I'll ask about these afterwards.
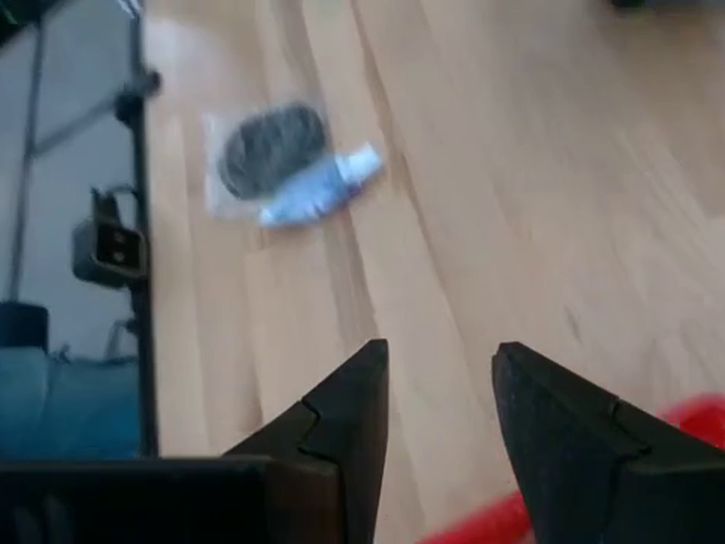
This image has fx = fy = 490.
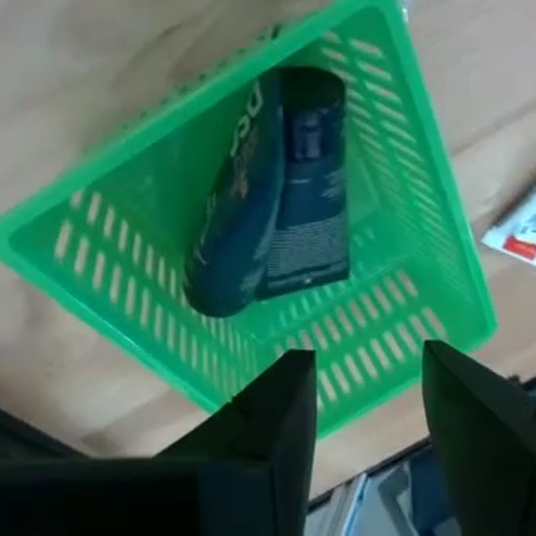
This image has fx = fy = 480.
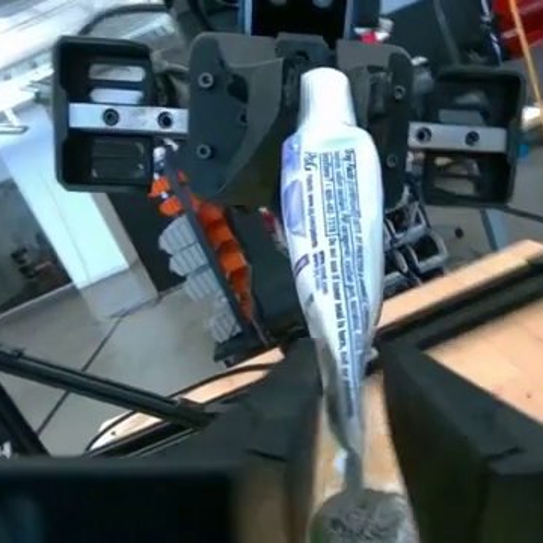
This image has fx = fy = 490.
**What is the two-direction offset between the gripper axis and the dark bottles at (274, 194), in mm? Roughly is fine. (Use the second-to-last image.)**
26 left / 26 up

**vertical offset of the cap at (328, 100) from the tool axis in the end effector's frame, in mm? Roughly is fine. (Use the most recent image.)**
54 up

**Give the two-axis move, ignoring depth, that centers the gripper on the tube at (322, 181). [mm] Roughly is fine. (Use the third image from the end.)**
57 left / 0 up

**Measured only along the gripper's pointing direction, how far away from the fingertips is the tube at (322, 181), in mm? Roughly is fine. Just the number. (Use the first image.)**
227

